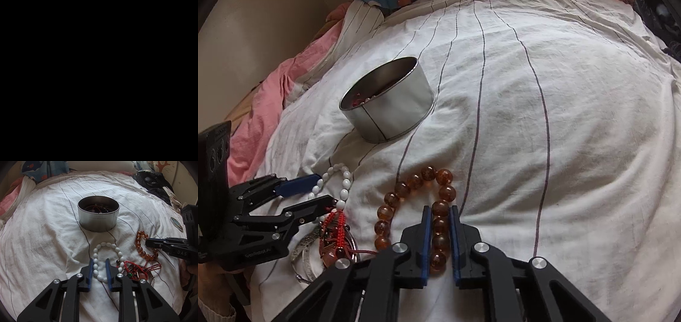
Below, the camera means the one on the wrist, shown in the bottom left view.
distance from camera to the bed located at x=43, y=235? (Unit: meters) 0.121 meters
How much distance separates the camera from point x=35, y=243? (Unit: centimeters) 11.1 centimeters
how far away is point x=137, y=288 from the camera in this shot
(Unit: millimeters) 62 millimeters
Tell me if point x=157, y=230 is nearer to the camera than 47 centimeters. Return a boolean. True
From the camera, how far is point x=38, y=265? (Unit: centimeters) 9.5 centimeters
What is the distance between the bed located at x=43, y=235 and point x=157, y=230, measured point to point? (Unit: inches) 12.1 inches
